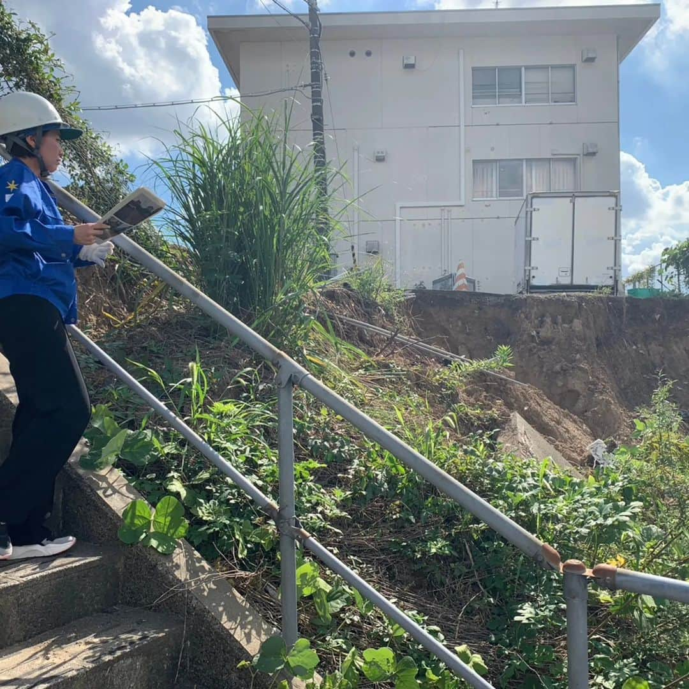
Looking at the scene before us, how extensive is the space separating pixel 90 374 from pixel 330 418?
127cm

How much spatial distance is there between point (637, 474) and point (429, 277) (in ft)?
42.5

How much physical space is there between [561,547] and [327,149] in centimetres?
1489

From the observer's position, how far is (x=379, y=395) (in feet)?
14.3

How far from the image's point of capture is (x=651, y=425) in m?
3.85

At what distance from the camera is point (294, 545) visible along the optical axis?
204 cm

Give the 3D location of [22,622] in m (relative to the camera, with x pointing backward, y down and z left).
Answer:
(-2.07, 0.88, 1.02)

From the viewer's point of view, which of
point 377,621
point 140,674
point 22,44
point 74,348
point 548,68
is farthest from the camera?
point 548,68

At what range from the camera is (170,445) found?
274cm

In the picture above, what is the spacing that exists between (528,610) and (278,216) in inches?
101

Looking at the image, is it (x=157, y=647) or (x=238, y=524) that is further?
(x=238, y=524)

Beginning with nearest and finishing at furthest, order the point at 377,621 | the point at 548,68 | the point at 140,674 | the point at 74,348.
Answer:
the point at 140,674
the point at 377,621
the point at 74,348
the point at 548,68

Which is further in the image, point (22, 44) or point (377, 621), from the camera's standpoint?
point (22, 44)

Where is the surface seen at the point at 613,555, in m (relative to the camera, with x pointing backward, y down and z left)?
(-2.67, 0.86, -1.10)

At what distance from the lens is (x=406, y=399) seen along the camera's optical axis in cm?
450

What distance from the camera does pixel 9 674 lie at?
5.94 ft

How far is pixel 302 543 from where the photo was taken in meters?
2.02

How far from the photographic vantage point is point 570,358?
9.33 metres

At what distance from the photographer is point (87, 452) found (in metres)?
2.65

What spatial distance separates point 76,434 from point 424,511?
5.04ft

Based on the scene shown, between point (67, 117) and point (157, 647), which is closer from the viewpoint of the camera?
point (157, 647)

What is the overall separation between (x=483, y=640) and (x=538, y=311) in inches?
309

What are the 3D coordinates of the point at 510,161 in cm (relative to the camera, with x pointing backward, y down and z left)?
(-1694, -474, -429)
